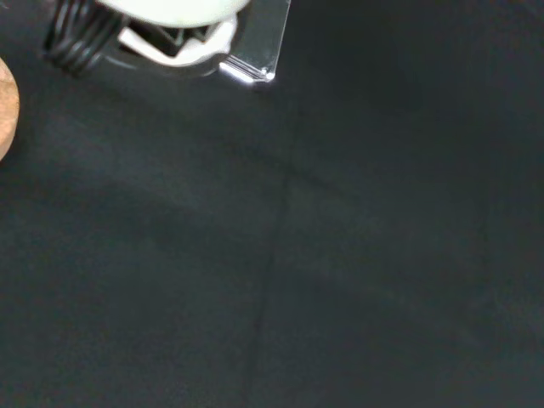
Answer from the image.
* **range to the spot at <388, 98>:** 473 millimetres
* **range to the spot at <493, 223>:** 501 millimetres
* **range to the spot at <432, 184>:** 473 millimetres
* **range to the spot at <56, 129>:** 315 millimetres
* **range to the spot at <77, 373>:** 286 millimetres
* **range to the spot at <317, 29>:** 450 millimetres
